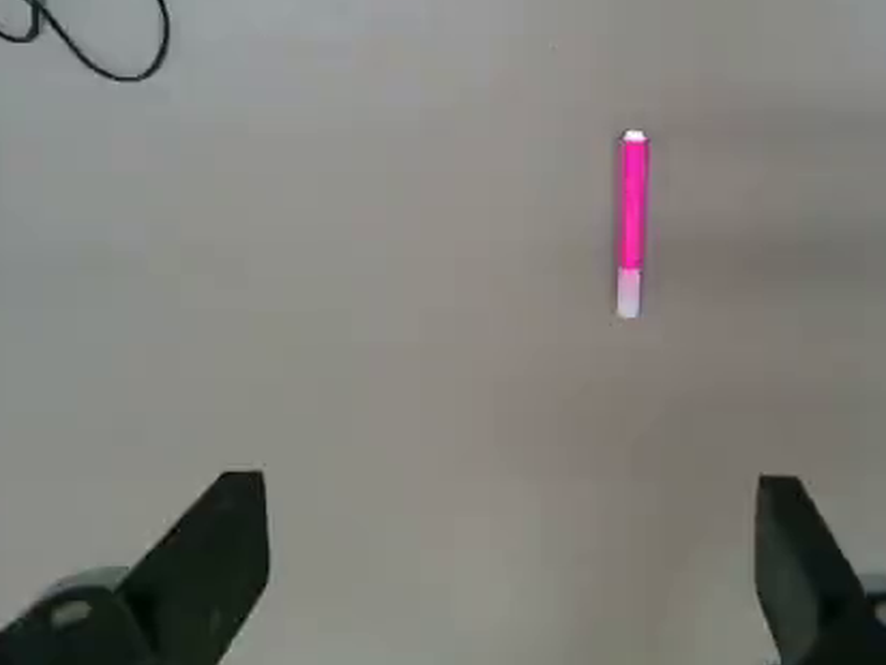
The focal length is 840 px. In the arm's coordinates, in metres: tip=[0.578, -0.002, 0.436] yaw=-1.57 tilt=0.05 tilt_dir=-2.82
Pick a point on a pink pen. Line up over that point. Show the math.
Pink pen: pixel (629, 224)
Going straight down, the gripper lands at: (549, 179)
Offset right in the picture ~ 0.055 m
Offset up in the picture ~ -0.031 m
Picture right, in the arm's axes = (cos(yaw), sin(yaw)) = (cos(-1.57), sin(-1.57)) = (0.001, -1.000)
Picture up, in the arm's axes = (-sin(yaw), cos(yaw)) = (1.000, 0.001)
Move = offset right * picture right + offset up * picture up = 0.055 * (0.001, -1.000) + (-0.031) * (1.000, 0.001) = (-0.031, -0.055) m
Goal = tip + move = (0.578, -0.002) + (-0.031, -0.055) = (0.547, -0.057) m
Length of the move = sqrt((-0.031)**2 + (-0.055)**2) = 0.063 m
Lined up before moving (within 0.02 m)? 0.063 >= 0.02, so no
